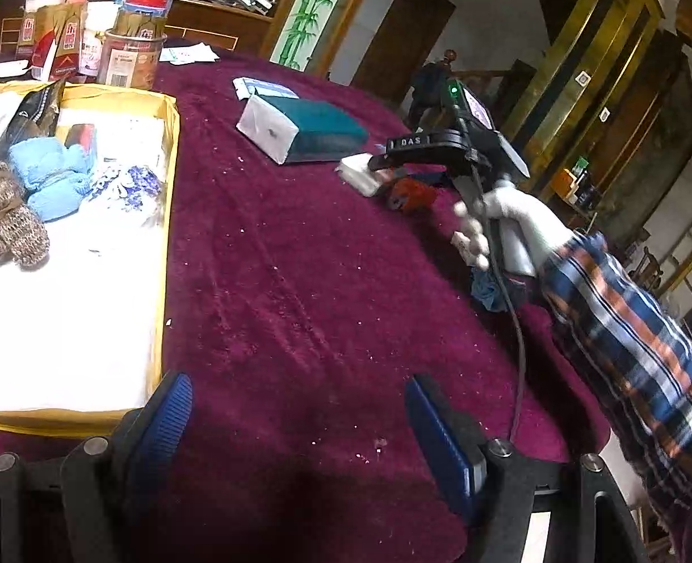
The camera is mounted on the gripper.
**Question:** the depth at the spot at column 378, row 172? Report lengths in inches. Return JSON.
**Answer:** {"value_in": 15.5}

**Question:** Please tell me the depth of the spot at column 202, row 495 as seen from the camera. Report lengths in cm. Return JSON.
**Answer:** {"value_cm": 12.6}

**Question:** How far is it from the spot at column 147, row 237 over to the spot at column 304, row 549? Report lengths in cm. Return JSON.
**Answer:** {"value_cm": 20.5}

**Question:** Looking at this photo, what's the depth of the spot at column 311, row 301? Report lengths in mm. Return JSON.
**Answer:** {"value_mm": 245}

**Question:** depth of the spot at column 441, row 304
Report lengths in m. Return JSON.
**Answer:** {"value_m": 0.327}

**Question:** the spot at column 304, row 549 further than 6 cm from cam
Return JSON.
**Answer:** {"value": true}

